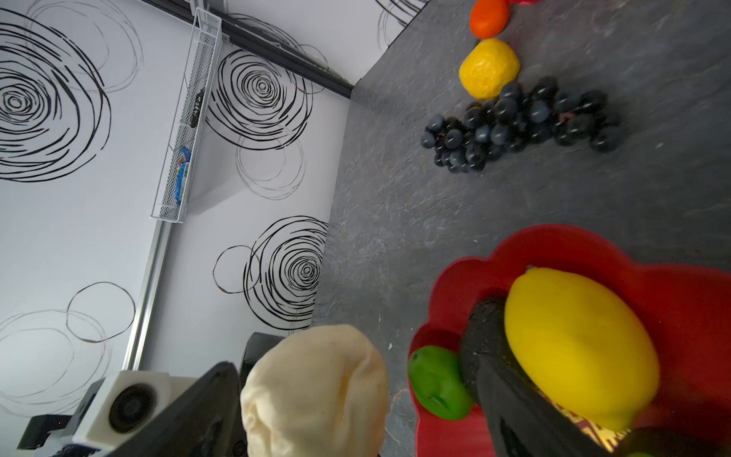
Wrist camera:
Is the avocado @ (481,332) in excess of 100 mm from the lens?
Yep
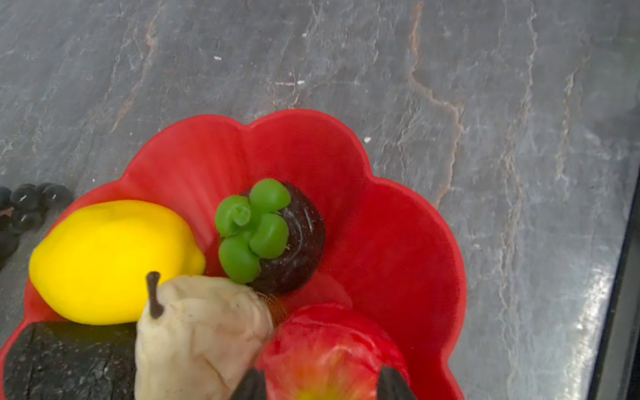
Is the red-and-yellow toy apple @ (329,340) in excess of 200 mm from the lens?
Nope
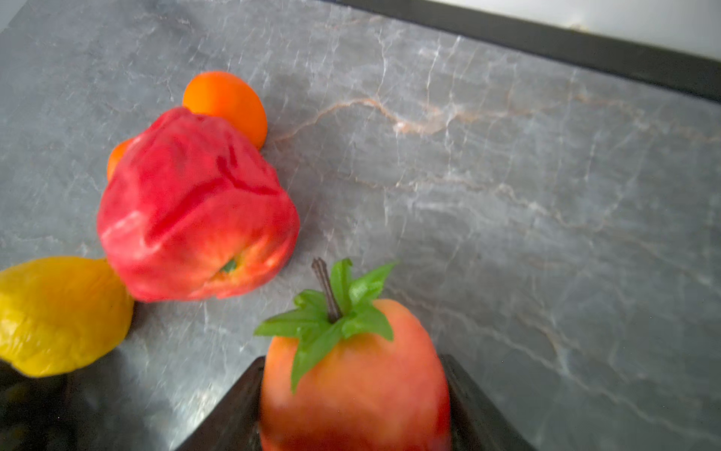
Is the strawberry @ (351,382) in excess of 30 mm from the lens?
Yep
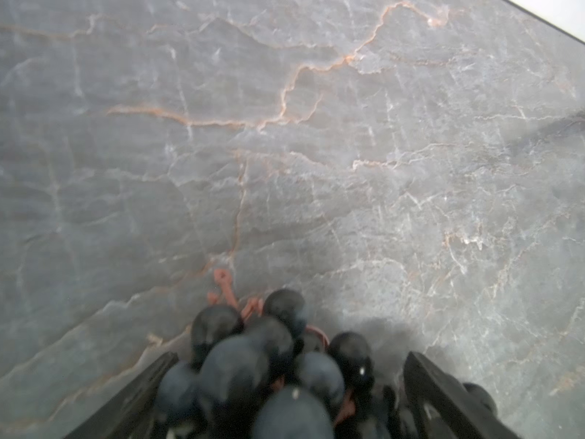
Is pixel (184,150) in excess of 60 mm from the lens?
Yep
